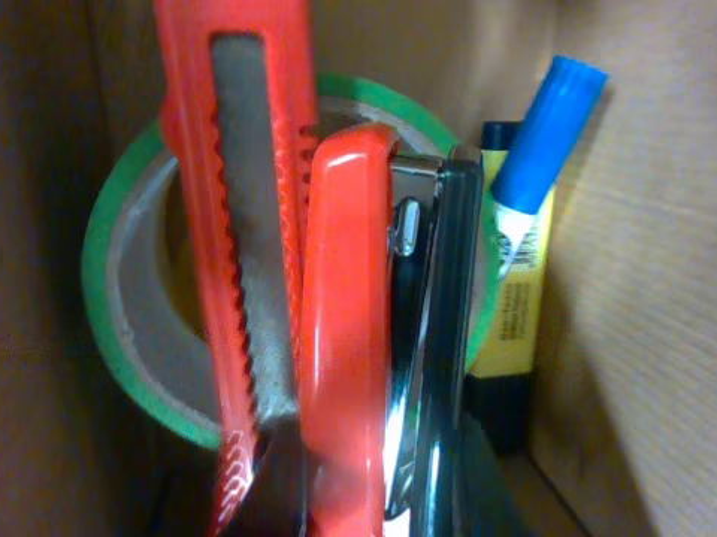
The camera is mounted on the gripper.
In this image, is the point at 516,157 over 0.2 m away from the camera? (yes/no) no
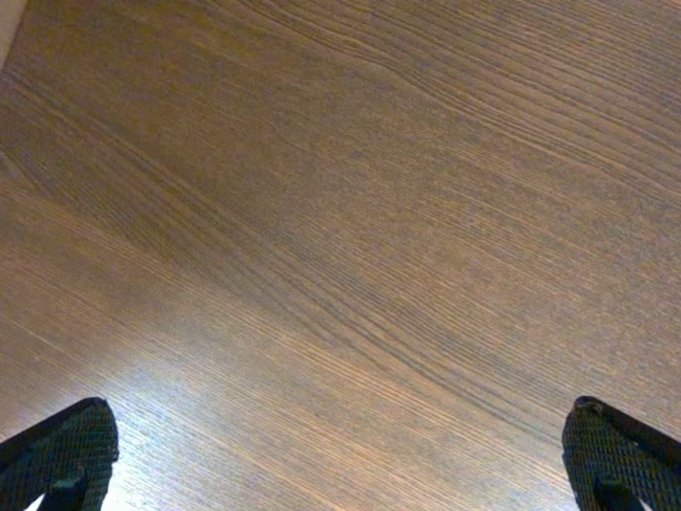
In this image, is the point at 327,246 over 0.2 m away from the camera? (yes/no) yes
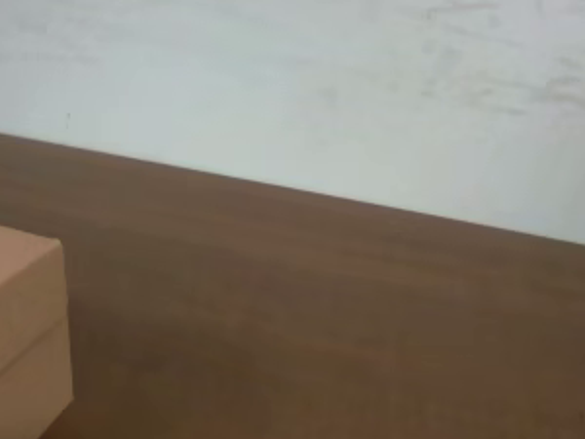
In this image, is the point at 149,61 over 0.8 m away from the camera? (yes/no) no
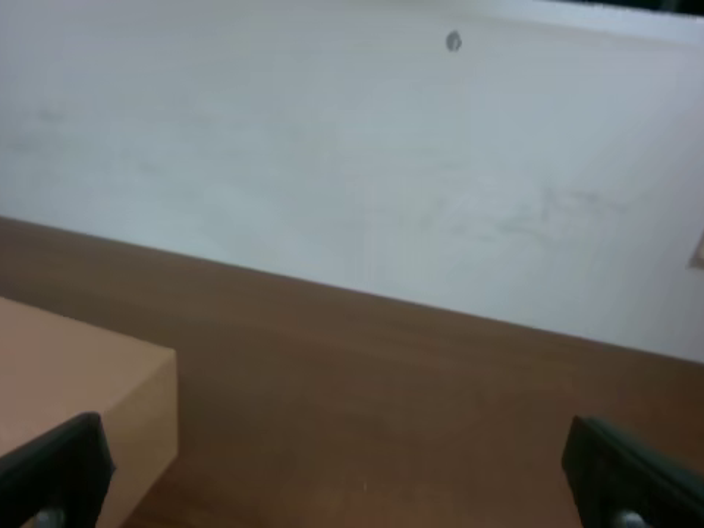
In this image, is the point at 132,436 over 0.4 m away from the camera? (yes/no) no
